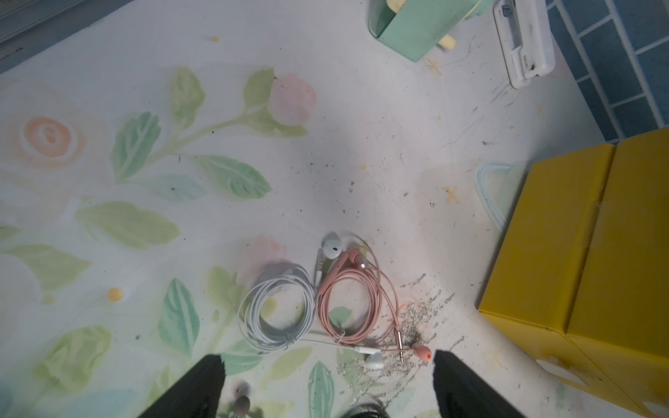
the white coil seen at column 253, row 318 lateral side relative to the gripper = left
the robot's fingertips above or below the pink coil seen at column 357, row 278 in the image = below
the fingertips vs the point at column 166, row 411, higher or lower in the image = higher
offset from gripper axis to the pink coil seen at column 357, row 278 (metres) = 0.027 right and 0.049 down
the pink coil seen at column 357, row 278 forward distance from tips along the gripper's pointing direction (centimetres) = 10.6
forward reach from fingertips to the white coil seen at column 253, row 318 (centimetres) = 6.4
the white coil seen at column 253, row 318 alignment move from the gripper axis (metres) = 0.055 left and 0.049 down
